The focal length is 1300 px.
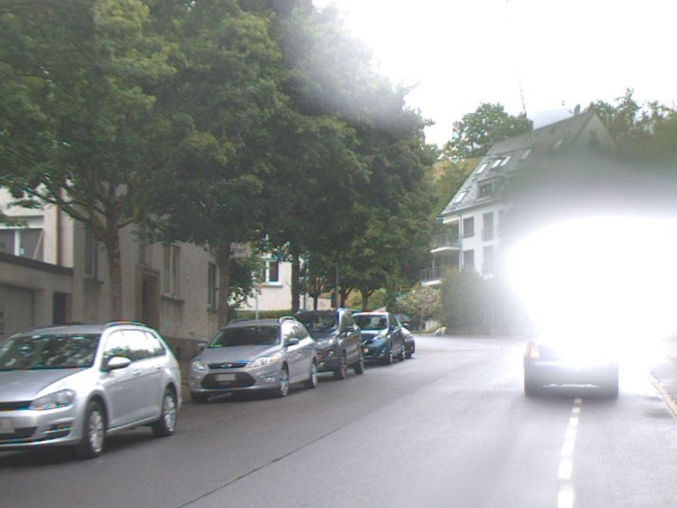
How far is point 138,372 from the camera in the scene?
53.7 feet

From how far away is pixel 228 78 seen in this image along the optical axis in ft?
81.4

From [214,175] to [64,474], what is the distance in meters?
16.8

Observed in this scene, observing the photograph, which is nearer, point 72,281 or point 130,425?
point 130,425

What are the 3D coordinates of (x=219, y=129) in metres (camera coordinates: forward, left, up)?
(26.32, 2.32, 2.35)

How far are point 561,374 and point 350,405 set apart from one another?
3.81m

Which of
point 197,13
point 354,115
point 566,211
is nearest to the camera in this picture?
point 197,13

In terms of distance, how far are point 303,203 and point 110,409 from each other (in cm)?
1981

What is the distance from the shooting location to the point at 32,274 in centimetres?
2969

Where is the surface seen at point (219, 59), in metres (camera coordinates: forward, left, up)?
(24.20, 2.13, 3.36)

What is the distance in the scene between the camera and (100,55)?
18180 mm

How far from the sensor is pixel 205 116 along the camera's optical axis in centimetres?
2804

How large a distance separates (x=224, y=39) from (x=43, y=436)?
38.0ft

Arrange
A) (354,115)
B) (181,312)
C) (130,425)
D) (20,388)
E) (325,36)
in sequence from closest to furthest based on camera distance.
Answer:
(20,388) < (130,425) < (325,36) < (354,115) < (181,312)

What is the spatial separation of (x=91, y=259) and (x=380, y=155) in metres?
8.98

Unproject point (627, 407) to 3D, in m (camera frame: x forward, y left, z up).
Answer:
(20.68, -4.66, -2.35)

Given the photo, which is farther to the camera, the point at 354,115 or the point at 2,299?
the point at 354,115

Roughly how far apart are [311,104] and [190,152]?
7535 mm

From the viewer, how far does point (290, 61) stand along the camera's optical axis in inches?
1216

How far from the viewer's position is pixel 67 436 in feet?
47.8

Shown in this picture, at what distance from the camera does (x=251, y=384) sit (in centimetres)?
2478

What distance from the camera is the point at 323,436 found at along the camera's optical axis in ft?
52.3

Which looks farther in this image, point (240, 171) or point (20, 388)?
point (240, 171)
